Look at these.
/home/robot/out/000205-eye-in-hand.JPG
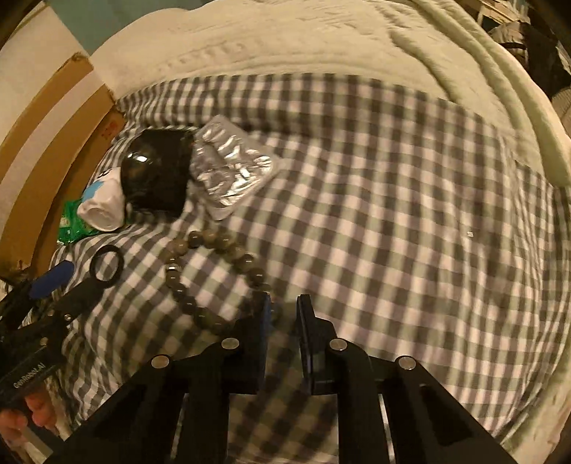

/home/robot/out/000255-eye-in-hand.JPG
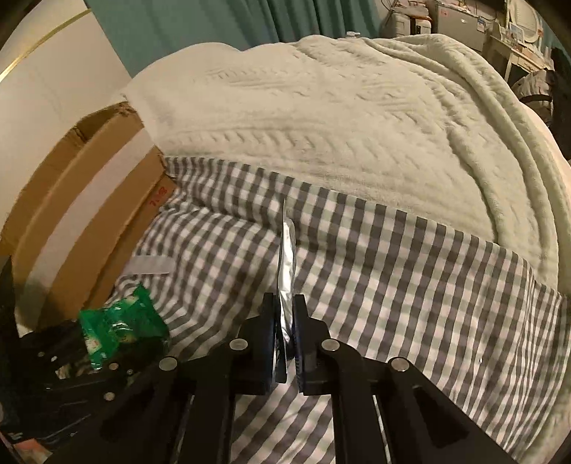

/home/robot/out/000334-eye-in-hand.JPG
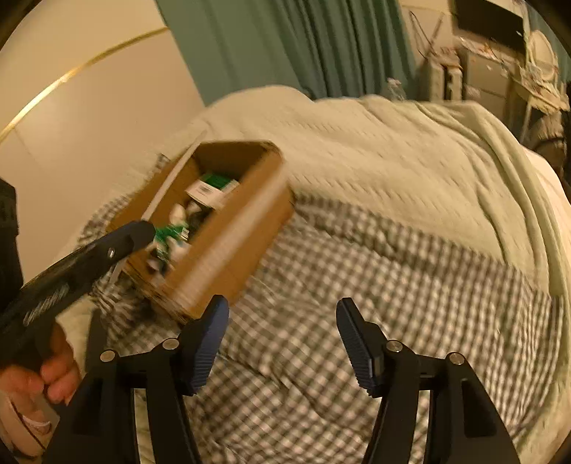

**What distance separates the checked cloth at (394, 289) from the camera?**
11.4 inches

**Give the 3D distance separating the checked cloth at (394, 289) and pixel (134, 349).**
15.8 inches

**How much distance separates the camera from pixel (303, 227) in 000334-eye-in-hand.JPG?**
14.9 inches

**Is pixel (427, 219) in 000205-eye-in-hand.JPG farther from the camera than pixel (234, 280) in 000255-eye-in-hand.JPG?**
no

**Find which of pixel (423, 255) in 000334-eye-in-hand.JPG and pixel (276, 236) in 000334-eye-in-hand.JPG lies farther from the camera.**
pixel (276, 236) in 000334-eye-in-hand.JPG

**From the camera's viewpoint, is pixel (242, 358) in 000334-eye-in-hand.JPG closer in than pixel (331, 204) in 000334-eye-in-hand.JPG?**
yes

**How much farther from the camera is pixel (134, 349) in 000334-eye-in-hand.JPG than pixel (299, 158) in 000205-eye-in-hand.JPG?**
3.1 inches

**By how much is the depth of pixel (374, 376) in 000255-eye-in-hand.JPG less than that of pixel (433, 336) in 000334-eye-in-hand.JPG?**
6.9 inches

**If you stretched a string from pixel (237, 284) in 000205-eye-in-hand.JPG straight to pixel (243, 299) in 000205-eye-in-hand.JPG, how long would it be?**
0.4 inches

